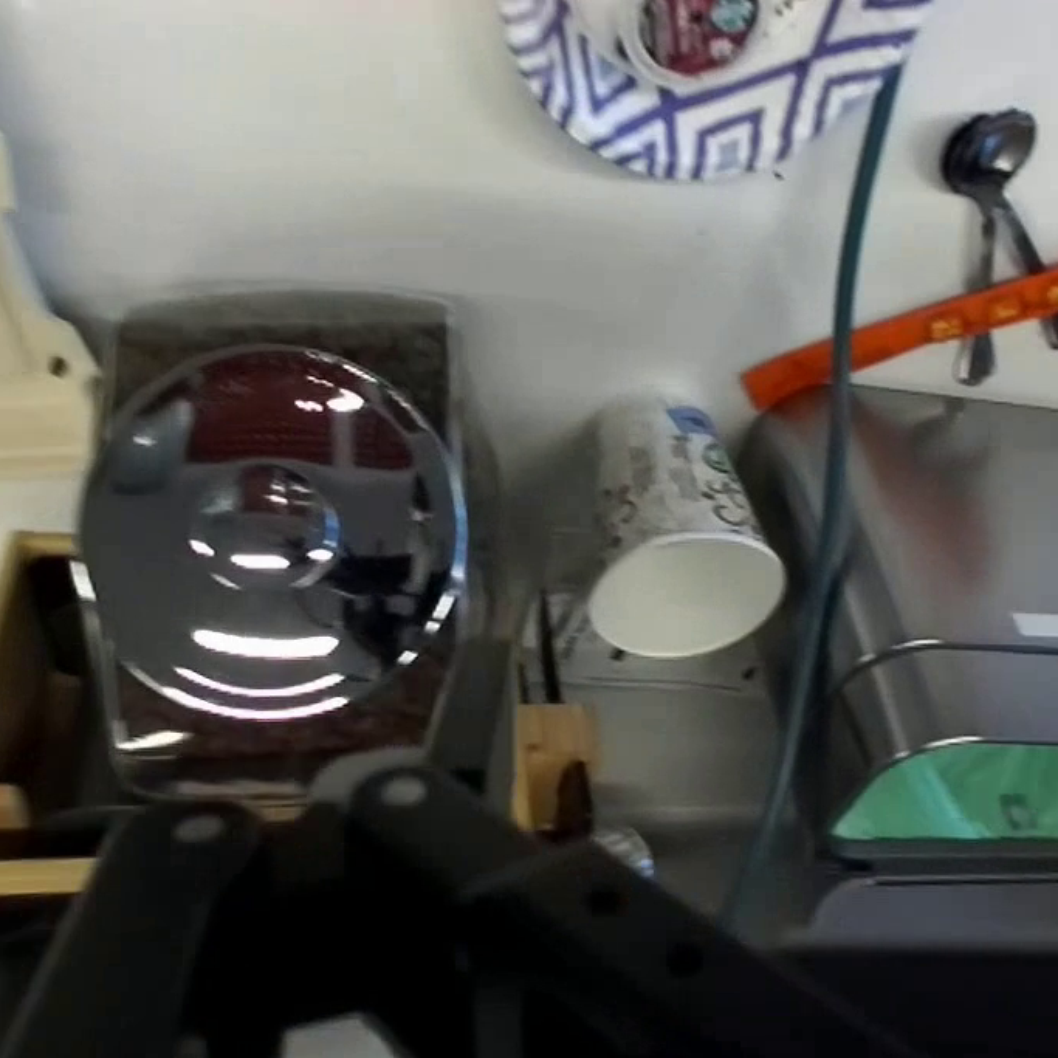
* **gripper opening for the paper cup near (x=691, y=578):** 6.5 centimeters
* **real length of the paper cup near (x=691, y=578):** 11.5 centimeters
